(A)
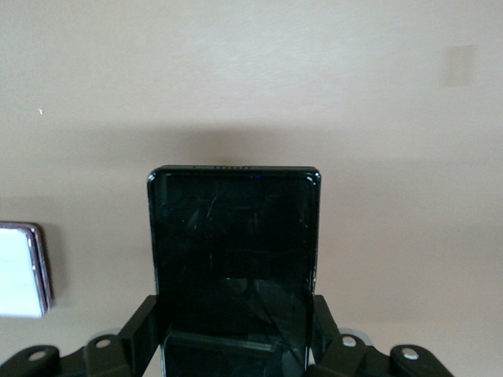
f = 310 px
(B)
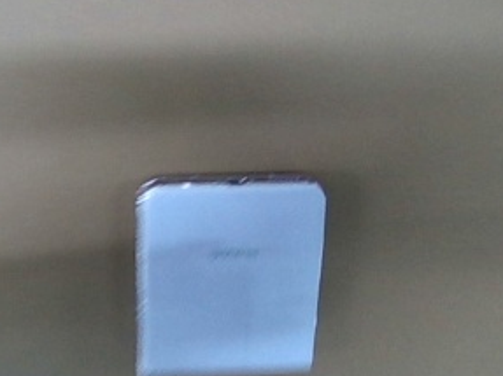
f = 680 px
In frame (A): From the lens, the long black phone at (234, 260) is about 0.13m away.
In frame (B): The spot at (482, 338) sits 0.34m from the camera.
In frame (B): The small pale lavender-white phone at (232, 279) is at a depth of 0.27m.
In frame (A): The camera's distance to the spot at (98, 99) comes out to 0.23m.
